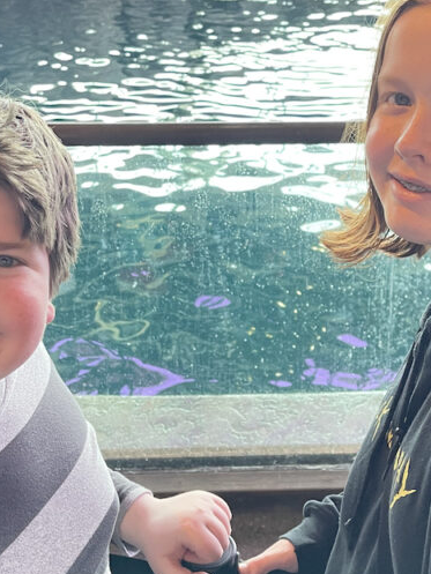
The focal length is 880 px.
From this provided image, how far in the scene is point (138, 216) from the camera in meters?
3.08

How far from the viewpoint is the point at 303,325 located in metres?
2.84

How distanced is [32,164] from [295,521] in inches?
42.1

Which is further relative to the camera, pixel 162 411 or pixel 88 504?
pixel 162 411

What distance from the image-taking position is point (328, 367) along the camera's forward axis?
2.64m

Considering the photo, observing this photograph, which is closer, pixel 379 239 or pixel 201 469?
pixel 379 239

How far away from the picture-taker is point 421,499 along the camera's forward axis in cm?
73

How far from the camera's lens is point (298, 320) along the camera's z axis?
2857 mm

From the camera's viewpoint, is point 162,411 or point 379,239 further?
point 162,411

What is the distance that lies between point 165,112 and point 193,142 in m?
5.40

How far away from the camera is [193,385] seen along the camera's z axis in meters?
2.56

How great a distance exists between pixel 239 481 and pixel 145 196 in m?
1.62

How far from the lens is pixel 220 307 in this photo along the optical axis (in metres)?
2.82

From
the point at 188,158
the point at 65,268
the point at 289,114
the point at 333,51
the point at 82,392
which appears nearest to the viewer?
the point at 65,268

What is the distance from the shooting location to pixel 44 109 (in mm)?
7203

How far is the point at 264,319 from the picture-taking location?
9.32 feet

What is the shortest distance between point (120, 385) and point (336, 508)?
1814 millimetres

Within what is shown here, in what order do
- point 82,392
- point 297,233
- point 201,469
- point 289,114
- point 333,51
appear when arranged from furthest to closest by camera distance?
point 333,51
point 289,114
point 297,233
point 82,392
point 201,469

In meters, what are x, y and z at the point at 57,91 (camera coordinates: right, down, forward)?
(-1.39, -1.71, 7.66)

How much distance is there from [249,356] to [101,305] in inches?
26.0

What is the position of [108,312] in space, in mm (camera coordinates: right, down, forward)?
(-361, 82, 3024)

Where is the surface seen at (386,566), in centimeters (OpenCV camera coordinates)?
(15, 24, 81)

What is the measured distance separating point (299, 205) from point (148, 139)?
1888 mm
